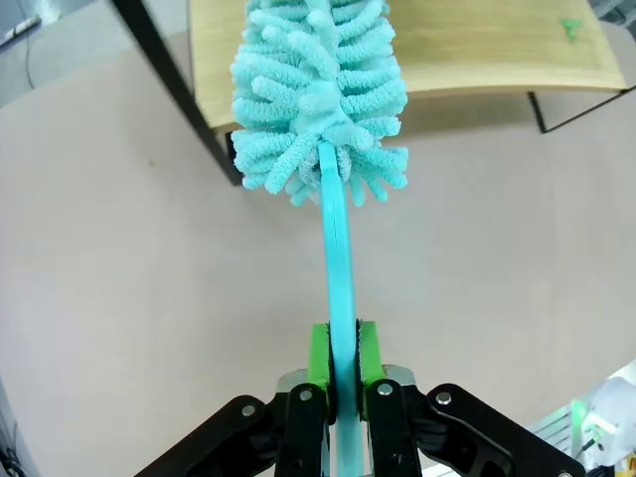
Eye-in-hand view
(1) How distant is pixel [241, 339] from the board at [477, 51] in centimeters?
Solution: About 34.8 centimeters apart.
(2) Quick one: pixel [554, 208] nearer the lens than the board at [477, 51]? (Y/N)
Solution: N
(3) How far is pixel [382, 100] from pixel [509, 132] in centimeters?
Solution: Best guess: 35.5 centimeters.
(4) what depth is pixel [336, 348] at
(Unit: centimeters)
Solution: Looks like 12.4 centimeters.
(5) Estimate the distance from the camera to pixel [382, 100]. (Unit: centimeters)
Solution: Maybe 13.4 centimeters.
(6) Work out whether pixel [349, 54] or pixel [509, 132] is the more distant one.
Solution: Pixel [509, 132] is farther.
(7) Let me check the distance from pixel [336, 348] to pixel [298, 230]. (Unit: centimeters)
Solution: About 25.9 centimeters.
